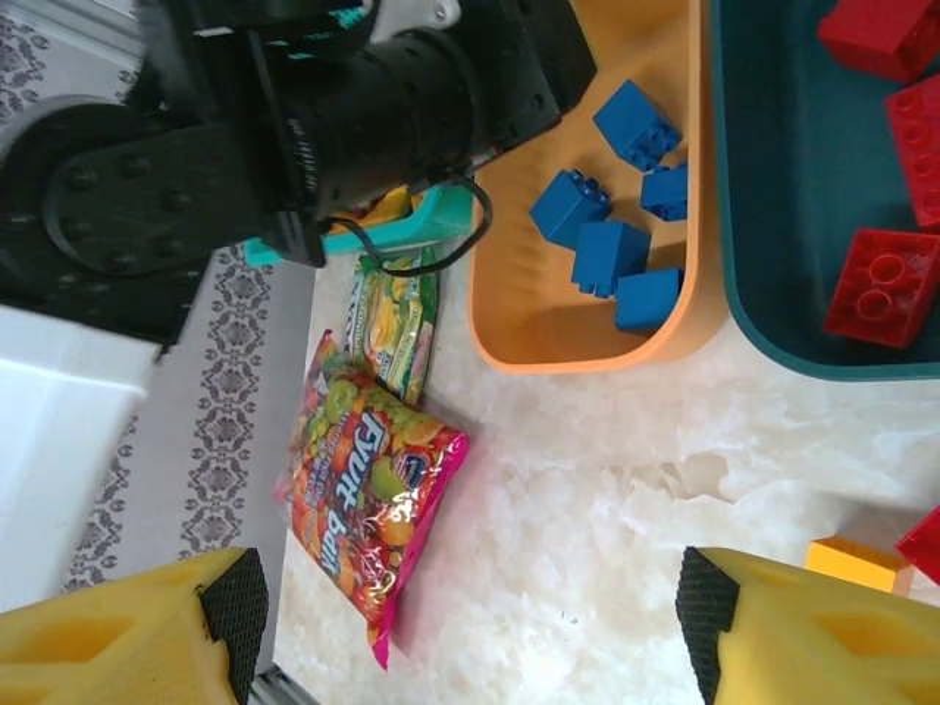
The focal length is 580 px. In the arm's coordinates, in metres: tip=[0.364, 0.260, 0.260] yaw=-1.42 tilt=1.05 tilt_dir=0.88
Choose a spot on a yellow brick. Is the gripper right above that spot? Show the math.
Yellow brick: at (833, 557)
Where the gripper would land: (904, 528)
Error right in the picture ≈ -0.020 m
Error up in the picture ≈ -0.011 m
Picture right, in the arm's axes = (cos(yaw), sin(yaw)) = (cos(-1.42), sin(-1.42)) = (0.150, -0.989)
Picture up, in the arm's axes = (-sin(yaw), cos(yaw)) = (0.989, 0.150)
Move = error right × picture right + error up × picture up = -0.020 × (0.150, -0.989) + (-0.011) × (0.989, 0.150) = (-0.014, 0.018) m
New position = tip + move = (0.364, 0.260) + (-0.014, 0.018) = (0.350, 0.278) m
Length of the move = √((-0.014)² + 0.018²) = 0.023 m
Lined up (within 0.02 m)? 0.023 ≥ 0.02, so no
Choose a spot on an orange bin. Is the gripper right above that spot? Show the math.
Orange bin: at (533, 323)
Where the gripper would land: (904, 528)
Error right in the picture ≈ -0.197 m
Error up in the picture ≈ 0.139 m
Picture right, in the arm's axes = (cos(yaw), sin(yaw)) = (cos(-1.42), sin(-1.42)) = (0.150, -0.989)
Picture up, in the arm's axes = (-sin(yaw), cos(yaw)) = (0.989, 0.150)
Move = error right × picture right + error up × picture up = -0.197 × (0.150, -0.989) + 0.139 × (0.989, 0.150) = (0.108, 0.216) m
New position = tip + move = (0.364, 0.260) + (0.108, 0.216) = (0.472, 0.476) m
Length of the move = √(0.108² + 0.216²) = 0.241 m
Lined up (within 0.02 m)? 0.241 ≥ 0.02, so no
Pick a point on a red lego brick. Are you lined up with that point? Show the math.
Red lego brick: at (886, 290)
Where the gripper would land: (904, 528)
Error right in the picture ≈ 0.015 m, after correcting for the viewing angle (in raw pixels, the point is left of the landing spot)
Error up in the picture ≈ 0.100 m
Picture right, in the arm's axes = (cos(yaw), sin(yaw)) = (cos(-1.42), sin(-1.42)) = (0.150, -0.989)
Picture up, in the arm's axes = (-sin(yaw), cos(yaw)) = (0.989, 0.150)
Move = error right × picture right + error up × picture up = 0.015 × (0.150, -0.989) + 0.100 × (0.989, 0.150) = (0.101, 0.000) m
New position = tip + move = (0.364, 0.260) + (0.101, 0.000) = (0.465, 0.260) m
Length of the move = √(0.101² + 0.000²) = 0.101 m
Lined up (within 0.02 m)? 0.101 ≥ 0.02, so no
